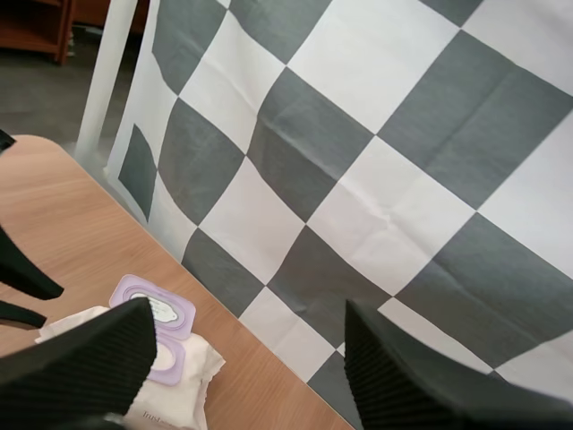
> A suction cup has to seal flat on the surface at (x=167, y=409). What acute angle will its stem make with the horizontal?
72°.
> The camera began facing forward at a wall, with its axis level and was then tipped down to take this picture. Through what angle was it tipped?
29°.
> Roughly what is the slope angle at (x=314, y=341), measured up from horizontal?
79°.
